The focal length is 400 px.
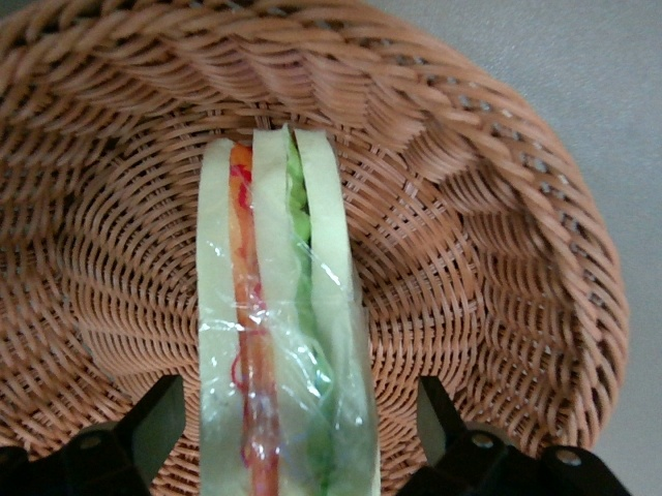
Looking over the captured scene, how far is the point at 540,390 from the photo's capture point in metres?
0.17

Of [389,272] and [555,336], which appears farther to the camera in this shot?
[389,272]

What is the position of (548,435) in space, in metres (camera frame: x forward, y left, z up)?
(0.167, -0.090, -0.076)

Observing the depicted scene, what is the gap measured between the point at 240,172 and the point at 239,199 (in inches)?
0.44

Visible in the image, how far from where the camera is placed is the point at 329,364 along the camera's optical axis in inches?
4.80

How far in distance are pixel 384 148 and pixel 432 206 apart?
31mm

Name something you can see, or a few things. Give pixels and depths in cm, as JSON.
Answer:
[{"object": "sandwich", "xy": [280, 331], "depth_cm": 12.1}]

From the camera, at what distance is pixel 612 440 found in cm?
23.7

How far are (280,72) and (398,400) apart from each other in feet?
0.57

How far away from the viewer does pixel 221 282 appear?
126 mm

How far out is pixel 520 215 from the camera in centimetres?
13.0

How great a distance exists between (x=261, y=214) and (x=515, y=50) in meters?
0.11

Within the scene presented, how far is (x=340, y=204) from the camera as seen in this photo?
13.7 cm

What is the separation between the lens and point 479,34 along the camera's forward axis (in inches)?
5.80

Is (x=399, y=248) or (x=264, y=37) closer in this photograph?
(x=264, y=37)

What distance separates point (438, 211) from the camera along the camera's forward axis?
0.17 meters

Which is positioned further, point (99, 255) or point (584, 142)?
point (99, 255)

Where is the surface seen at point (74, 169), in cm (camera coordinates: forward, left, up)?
(17.4, 11.3, 3.7)
